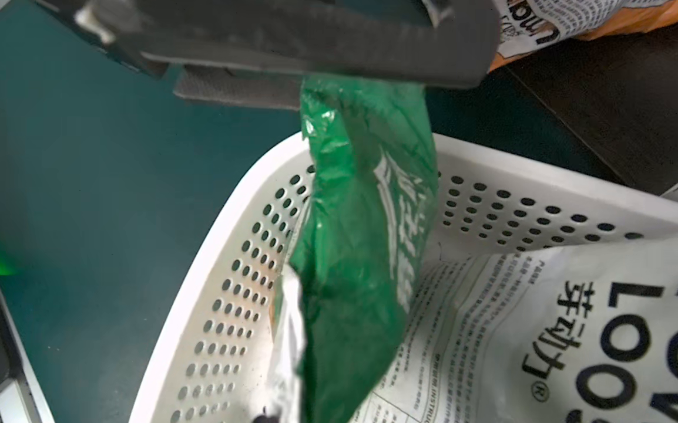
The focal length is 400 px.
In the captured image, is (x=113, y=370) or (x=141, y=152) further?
(x=141, y=152)

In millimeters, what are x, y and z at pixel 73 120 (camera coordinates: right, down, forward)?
(-262, -84, 356)

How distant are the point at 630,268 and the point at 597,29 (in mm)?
213

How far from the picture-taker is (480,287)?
0.19 metres

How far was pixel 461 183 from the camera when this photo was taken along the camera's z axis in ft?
0.70

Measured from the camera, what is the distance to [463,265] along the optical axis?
8.19 inches

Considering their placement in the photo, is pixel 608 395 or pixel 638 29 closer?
pixel 608 395

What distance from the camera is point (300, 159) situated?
22.1 centimetres

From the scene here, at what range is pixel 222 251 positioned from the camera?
0.678 feet

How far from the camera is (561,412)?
142mm

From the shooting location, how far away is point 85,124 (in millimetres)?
353

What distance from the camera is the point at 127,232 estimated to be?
1.028 ft

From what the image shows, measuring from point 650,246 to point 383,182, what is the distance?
0.09 m

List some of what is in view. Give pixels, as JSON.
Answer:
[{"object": "green bag", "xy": [353, 300]}]

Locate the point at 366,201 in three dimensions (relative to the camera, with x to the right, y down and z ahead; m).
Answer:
(0.007, -0.002, 0.110)

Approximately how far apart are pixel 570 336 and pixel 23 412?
36.3 cm

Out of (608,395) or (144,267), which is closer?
(608,395)

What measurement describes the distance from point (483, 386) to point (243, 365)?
15.0 cm
